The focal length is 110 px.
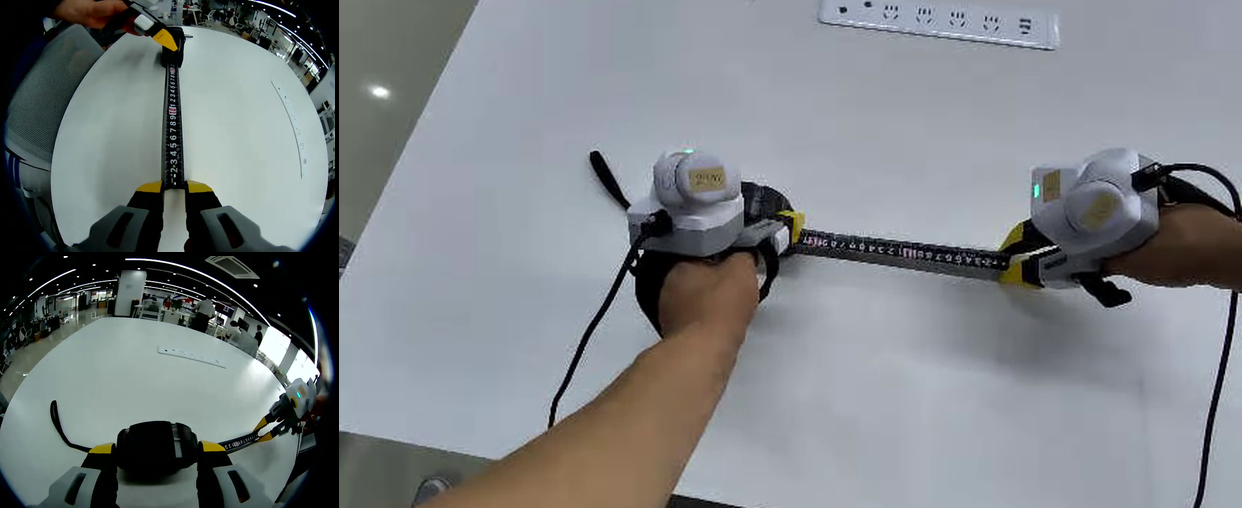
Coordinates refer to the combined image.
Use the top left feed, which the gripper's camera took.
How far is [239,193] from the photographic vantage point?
0.120 metres

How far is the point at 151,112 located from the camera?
17.2 centimetres

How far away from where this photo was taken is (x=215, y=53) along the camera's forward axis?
264 mm

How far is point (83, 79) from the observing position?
241 millimetres

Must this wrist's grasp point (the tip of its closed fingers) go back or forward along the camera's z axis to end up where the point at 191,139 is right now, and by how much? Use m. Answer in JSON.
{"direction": "forward", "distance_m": 0.030}

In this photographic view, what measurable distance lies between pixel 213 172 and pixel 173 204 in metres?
0.067

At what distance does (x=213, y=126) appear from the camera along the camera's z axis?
0.163 m

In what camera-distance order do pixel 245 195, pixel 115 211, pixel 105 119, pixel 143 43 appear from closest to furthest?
pixel 115 211, pixel 245 195, pixel 105 119, pixel 143 43

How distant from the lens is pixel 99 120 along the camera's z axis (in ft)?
0.551

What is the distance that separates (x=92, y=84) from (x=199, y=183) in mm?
301

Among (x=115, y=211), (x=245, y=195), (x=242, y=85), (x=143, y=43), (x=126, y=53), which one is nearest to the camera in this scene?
(x=115, y=211)

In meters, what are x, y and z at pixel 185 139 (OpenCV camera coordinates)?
(0.020, 0.014, 0.155)

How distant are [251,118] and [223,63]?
0.570 feet

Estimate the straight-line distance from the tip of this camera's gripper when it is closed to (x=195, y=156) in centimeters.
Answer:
4.2

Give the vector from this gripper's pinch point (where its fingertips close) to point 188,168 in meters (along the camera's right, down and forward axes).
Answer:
(0.018, -0.010, 0.013)

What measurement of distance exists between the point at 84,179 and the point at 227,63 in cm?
41.7

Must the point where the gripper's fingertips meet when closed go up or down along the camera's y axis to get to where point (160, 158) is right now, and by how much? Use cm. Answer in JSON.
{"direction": "up", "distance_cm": 2.3}

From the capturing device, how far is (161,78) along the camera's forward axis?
206 mm

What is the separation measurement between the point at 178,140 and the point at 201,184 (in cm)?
5.9

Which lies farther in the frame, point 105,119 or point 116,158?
point 105,119

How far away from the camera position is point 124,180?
0.131 m

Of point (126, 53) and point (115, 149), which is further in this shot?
point (126, 53)

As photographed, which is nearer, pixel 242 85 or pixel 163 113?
pixel 163 113

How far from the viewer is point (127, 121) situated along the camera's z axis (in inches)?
6.56

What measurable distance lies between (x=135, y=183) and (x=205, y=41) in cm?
46.5

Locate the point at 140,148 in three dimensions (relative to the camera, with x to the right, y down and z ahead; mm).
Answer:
(-43, 27, 149)

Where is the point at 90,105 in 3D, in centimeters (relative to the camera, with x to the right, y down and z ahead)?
(-17.0, -4.8, 18.3)
